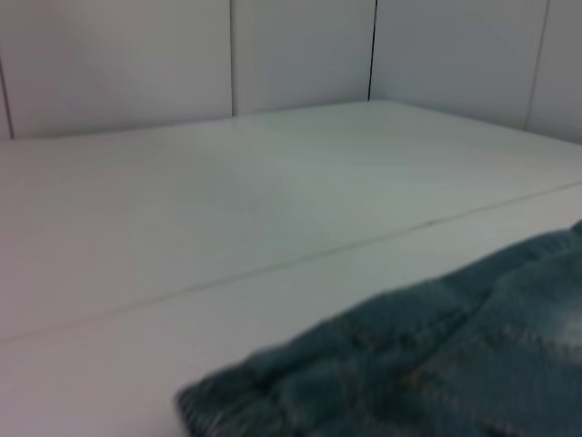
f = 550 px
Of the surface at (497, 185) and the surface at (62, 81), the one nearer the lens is the surface at (497, 185).
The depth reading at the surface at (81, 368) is 0.369 m.
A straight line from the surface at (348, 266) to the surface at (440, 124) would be 0.665 m long.
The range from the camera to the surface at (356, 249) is 0.548 m.
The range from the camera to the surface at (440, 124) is 1.089 m.
